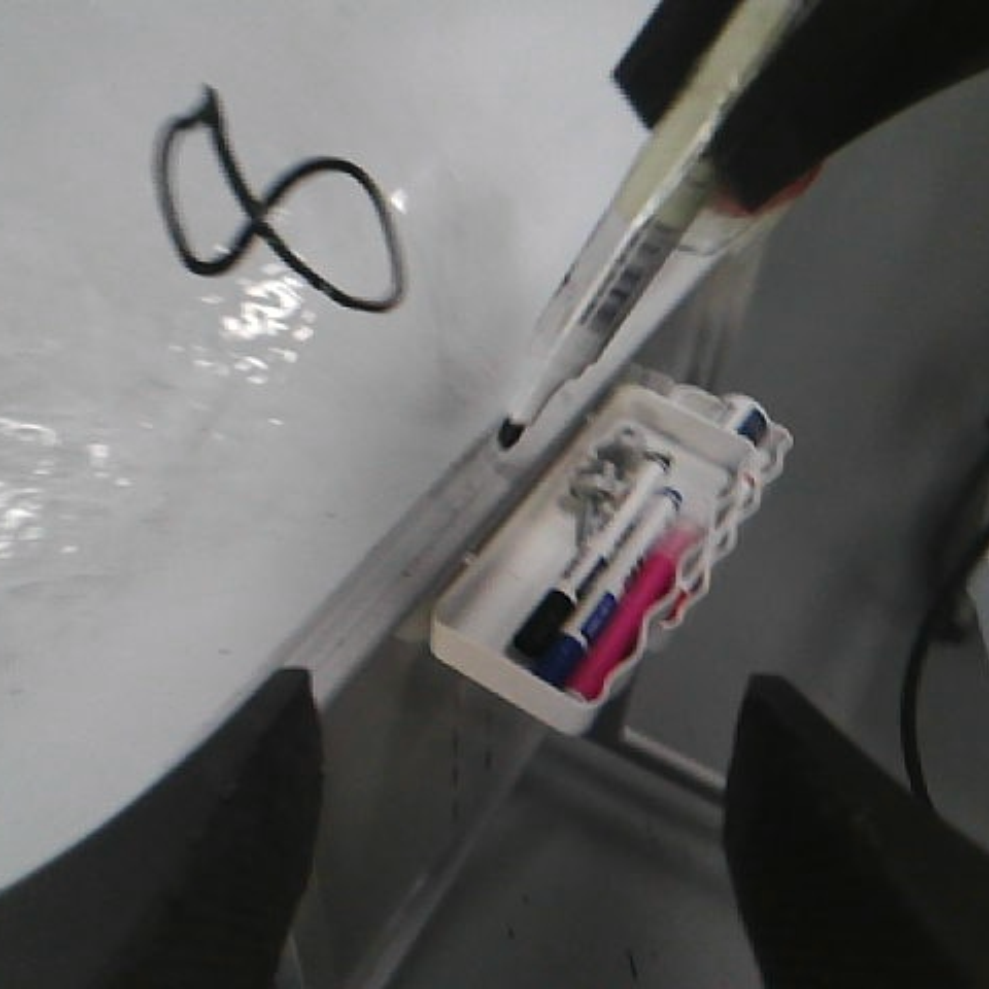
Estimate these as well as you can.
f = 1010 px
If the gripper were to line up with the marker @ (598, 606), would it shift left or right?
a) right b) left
a) right
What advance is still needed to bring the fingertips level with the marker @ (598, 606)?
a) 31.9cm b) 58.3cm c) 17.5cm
a) 31.9cm
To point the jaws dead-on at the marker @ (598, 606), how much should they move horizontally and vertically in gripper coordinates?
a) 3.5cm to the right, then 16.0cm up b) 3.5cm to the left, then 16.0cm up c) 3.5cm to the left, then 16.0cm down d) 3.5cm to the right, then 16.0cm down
d) 3.5cm to the right, then 16.0cm down
